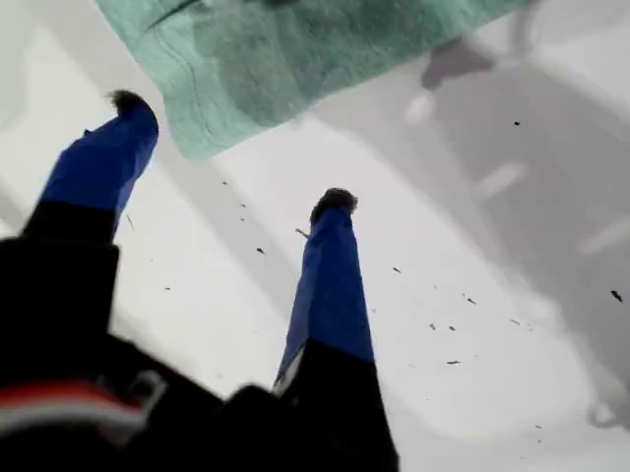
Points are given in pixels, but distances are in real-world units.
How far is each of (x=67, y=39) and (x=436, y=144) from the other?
0.160 meters

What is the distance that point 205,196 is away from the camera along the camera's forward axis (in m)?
0.236

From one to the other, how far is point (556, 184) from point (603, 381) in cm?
10.5

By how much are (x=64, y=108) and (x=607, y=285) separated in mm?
249

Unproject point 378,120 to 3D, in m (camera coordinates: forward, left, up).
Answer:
(0.175, -0.024, 0.042)

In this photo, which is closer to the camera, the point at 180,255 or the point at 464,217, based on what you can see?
the point at 464,217

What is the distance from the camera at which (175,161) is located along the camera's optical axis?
0.750 feet

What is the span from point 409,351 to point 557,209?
0.112 meters

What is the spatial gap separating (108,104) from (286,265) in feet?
0.366

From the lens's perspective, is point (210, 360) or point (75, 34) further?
point (210, 360)

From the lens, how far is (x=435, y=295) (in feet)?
0.722

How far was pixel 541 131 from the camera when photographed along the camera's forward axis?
157 millimetres

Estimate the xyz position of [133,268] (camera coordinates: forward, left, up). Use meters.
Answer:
(0.299, 0.110, -0.020)

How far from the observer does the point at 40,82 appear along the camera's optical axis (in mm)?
229

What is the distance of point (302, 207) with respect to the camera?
216mm

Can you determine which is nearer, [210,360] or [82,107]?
[82,107]

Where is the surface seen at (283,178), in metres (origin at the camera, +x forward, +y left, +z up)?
(0.210, 0.012, 0.025)

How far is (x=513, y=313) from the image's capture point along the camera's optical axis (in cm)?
21.0

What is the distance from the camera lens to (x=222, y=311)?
293 millimetres

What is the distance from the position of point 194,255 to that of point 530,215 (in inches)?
6.77

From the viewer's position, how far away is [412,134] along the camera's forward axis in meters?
0.174
